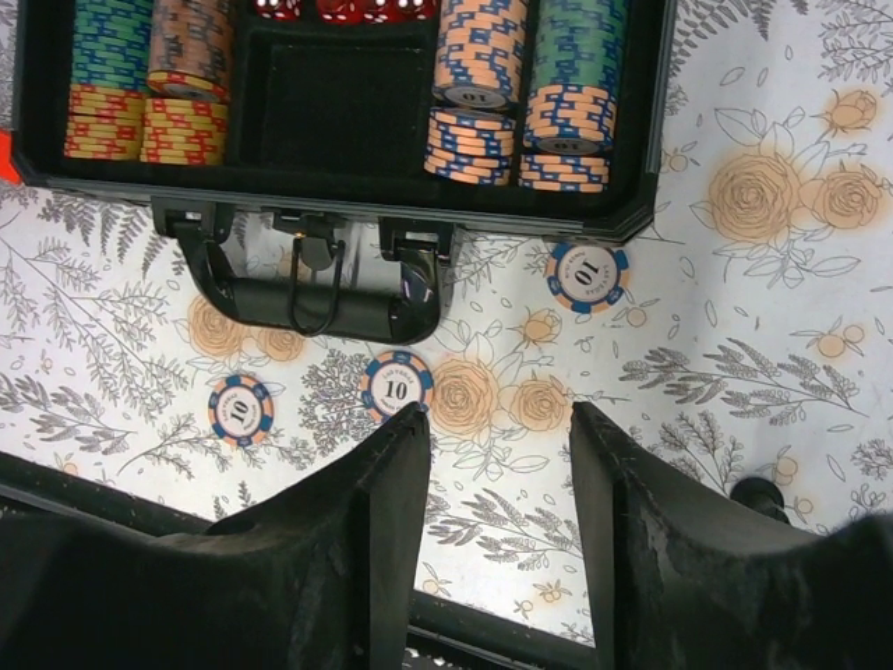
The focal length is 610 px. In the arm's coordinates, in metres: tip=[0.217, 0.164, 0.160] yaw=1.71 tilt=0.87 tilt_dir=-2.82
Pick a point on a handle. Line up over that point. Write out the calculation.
Handle: at (391, 320)
Spot straight below the gripper: (569, 371)
Offset right in the image ≈ -0.085 m
Offset up in the image ≈ 0.026 m
Image right, in the arm's axes = (cos(yaw), sin(yaw)) = (cos(1.71), sin(1.71)) = (-0.139, 0.990)
Image up, in the arm's axes = (-sin(yaw), cos(yaw)) = (-0.990, -0.139)
Move = offset right × image right + offset up × image up = -0.085 × (-0.139, 0.990) + 0.026 × (-0.990, -0.139) = (-0.014, -0.088) m
Goal = tip + move = (0.217, 0.164) + (-0.014, -0.088) = (0.203, 0.076) m
Length of the move = √((-0.014)² + (-0.088)²) = 0.089 m
Lined up before moving (within 0.02 m)? 0.089 ≥ 0.02, so no
